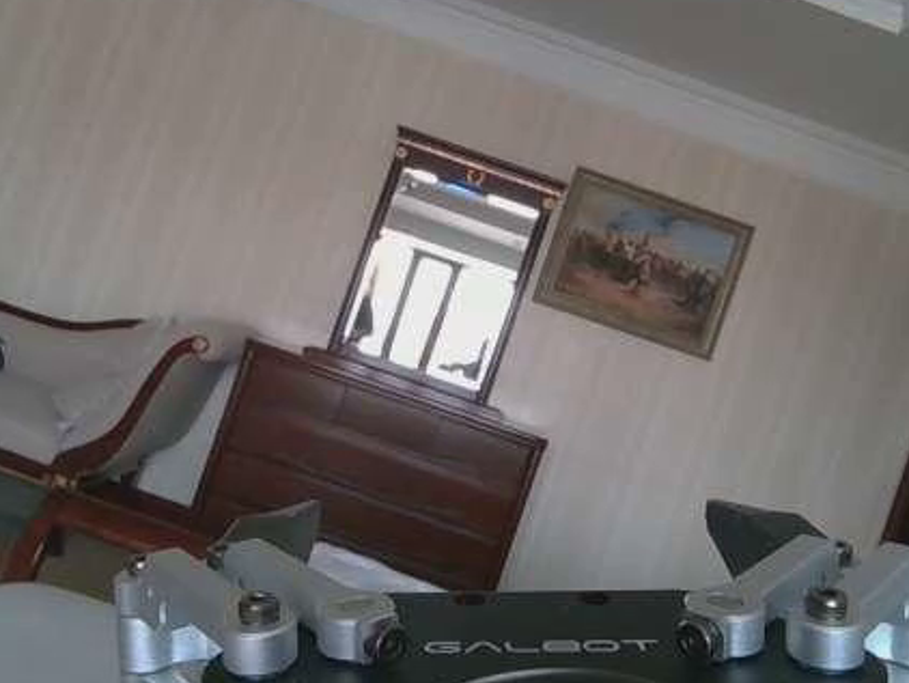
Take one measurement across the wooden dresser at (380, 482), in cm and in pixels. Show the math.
True size ≈ 110.3 cm
Edge pixels: (220, 427), (516, 529)
Size in the image = √((516 − 220)² + (529 − 427)²) = 313 px
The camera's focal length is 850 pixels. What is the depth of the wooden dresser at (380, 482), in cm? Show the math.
Distance = focal length × true size / size in the image = 850 × 110.3 / 313 = 299.5 cm
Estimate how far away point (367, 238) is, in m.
3.427
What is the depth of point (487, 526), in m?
3.010
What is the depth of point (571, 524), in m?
3.463
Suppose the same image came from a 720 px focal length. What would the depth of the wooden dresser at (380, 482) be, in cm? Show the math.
Distance = focal length × true size / size in the image = 720 × 110.3 / 313 = 253.7 cm
